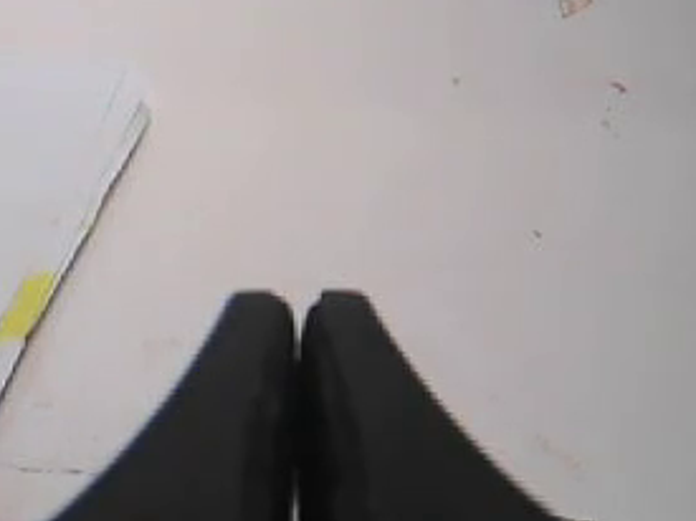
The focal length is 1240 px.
| the surface at 623,271 distance from lens | 0.407 m |
| distance camera to the surface at 654,297 | 0.398 m |
| viewer distance to the surface at 348,436 | 0.091 m |
| the surface at 355,479 camera range | 0.085 m |
| viewer distance to the surface at 418,398 | 0.098 m |
| far object the surface at 342,456 vs the surface at 674,145 | the surface at 674,145 |
